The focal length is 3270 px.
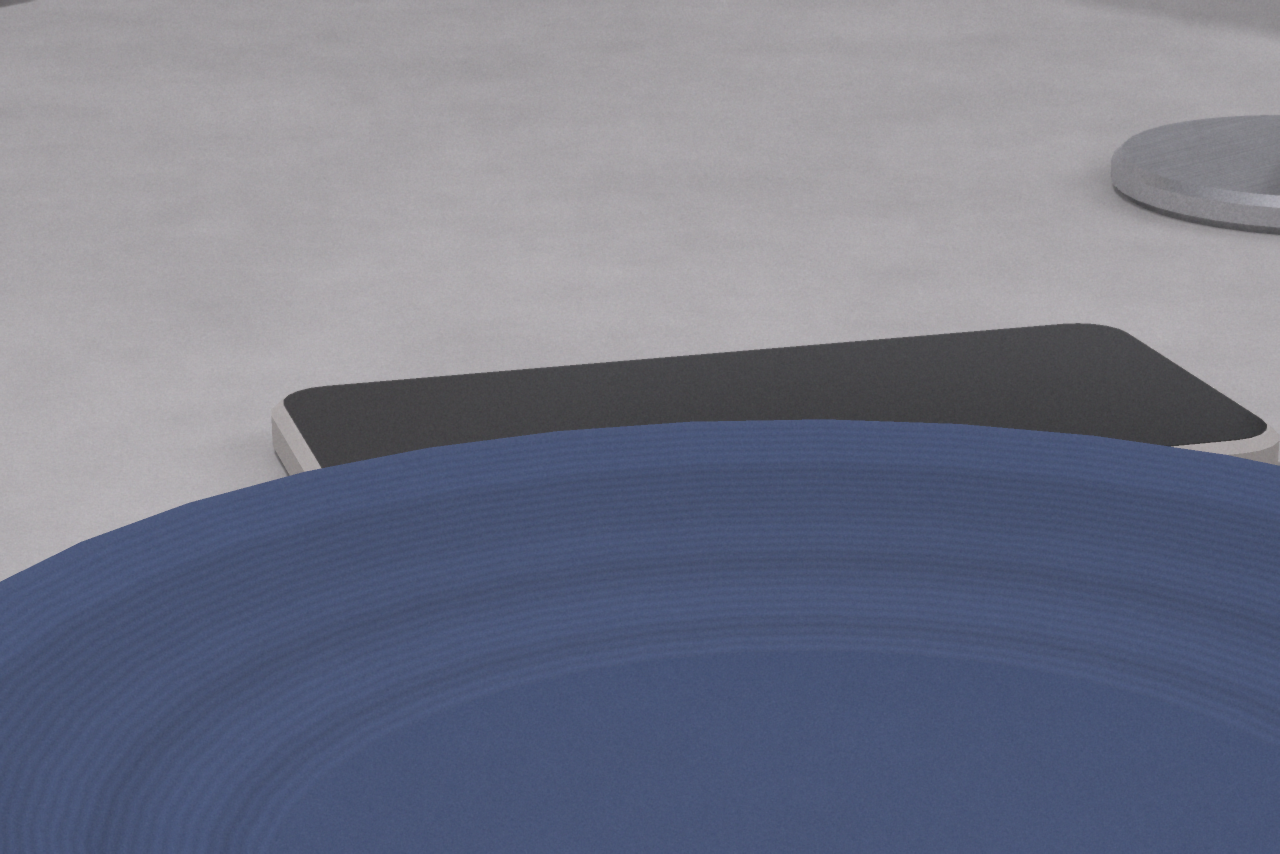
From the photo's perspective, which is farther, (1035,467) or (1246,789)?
(1035,467)

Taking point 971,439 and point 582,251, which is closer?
point 971,439

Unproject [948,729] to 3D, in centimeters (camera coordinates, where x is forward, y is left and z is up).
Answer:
(40.2, -3.8, -3.7)

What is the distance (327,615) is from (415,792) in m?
0.042

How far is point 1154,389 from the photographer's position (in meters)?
0.524

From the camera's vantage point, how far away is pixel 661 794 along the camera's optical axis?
0.384 m

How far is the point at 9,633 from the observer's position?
1.290 feet

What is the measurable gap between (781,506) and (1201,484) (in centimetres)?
5.7

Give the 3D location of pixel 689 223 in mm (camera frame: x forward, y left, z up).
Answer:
(665, -10, 41)

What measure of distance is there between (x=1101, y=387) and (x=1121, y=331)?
3.4 cm

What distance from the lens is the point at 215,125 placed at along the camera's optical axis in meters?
0.757

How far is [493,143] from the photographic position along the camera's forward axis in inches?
29.03

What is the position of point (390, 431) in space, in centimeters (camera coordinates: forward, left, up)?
(50.5, 3.9, -0.1)

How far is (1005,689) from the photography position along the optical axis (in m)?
0.414

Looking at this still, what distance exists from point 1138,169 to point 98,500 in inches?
10.38

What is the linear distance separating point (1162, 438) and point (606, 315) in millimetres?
133

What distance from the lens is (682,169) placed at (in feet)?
2.335

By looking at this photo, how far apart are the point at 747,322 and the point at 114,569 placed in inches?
7.99

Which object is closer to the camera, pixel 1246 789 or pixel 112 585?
pixel 1246 789

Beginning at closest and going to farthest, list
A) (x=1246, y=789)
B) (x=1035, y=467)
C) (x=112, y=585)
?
(x=1246, y=789) < (x=112, y=585) < (x=1035, y=467)

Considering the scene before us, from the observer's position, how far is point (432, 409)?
51.6 centimetres

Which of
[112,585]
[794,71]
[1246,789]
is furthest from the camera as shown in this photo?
[794,71]

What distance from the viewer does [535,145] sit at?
0.735 m
